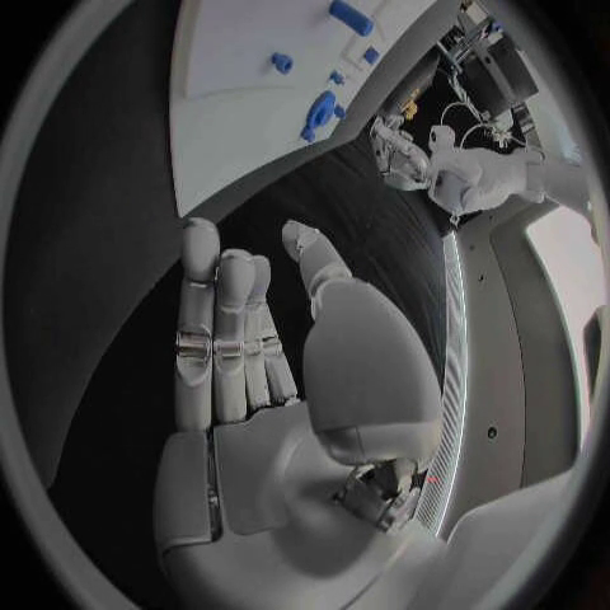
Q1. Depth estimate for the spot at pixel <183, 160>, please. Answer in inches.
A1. approx. 4.3 in

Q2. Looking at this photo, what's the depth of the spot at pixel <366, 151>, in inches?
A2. approx. 60.8 in

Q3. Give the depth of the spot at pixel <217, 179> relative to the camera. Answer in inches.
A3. approx. 6.6 in

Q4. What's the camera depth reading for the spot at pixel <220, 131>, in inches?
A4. approx. 4.6 in

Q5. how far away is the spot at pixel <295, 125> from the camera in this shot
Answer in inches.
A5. approx. 8.1 in

